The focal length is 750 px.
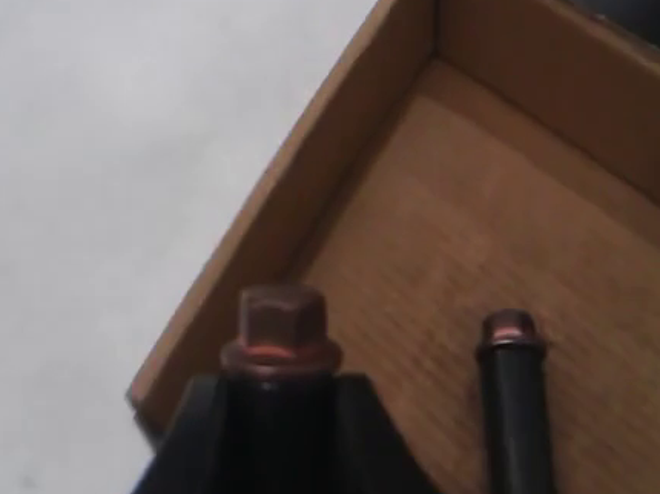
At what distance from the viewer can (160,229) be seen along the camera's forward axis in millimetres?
226

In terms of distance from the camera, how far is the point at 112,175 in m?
0.23

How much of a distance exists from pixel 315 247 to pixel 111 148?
7.2 centimetres

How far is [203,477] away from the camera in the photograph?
92 millimetres

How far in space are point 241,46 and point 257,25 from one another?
10 mm

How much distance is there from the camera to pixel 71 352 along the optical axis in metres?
0.21

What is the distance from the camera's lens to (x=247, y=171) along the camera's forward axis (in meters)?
0.24

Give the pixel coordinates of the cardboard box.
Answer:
(326, 172)

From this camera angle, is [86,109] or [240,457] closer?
[240,457]

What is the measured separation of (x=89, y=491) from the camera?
19.6 centimetres

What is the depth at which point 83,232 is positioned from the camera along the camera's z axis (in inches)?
8.86

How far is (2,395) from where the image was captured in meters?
0.20

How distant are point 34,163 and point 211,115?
5.8 centimetres

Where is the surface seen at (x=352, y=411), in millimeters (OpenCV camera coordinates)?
(3, 23, 107)

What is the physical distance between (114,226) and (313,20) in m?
0.10

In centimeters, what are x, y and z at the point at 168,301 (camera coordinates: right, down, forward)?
(-4.7, 1.6, 21.8)

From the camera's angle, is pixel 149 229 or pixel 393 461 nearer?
pixel 393 461
